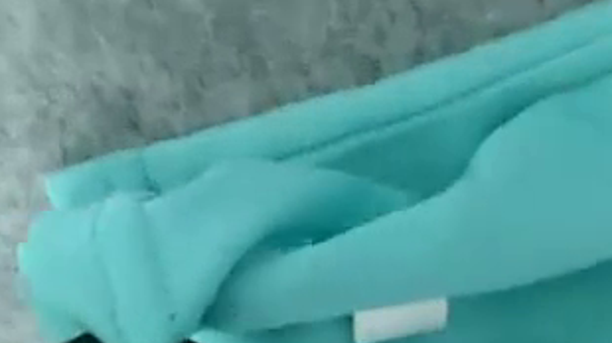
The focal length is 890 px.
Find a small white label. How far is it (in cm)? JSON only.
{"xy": [401, 322], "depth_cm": 14.5}
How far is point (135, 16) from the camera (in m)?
0.162
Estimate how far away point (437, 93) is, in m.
0.146
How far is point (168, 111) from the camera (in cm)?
16.2
